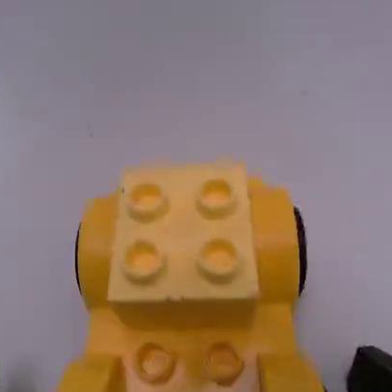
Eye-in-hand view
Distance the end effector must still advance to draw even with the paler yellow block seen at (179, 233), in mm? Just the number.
7
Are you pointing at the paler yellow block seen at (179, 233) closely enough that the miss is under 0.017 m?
Nope
